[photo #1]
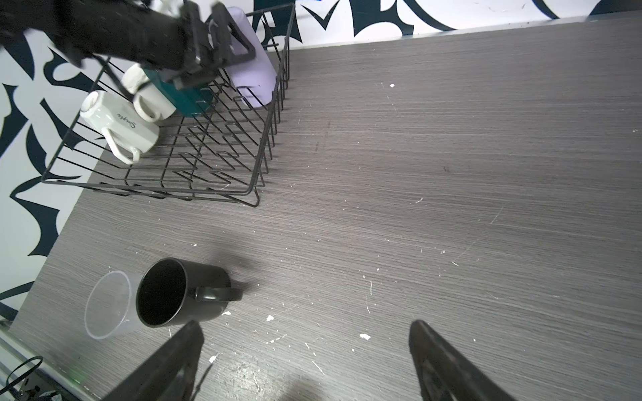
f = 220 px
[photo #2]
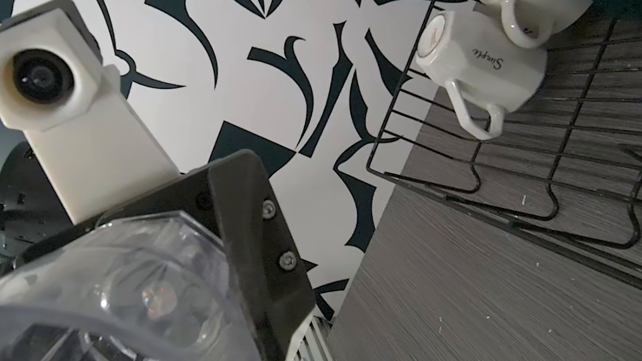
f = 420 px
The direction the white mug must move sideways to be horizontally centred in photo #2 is left.
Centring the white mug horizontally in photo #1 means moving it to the right.
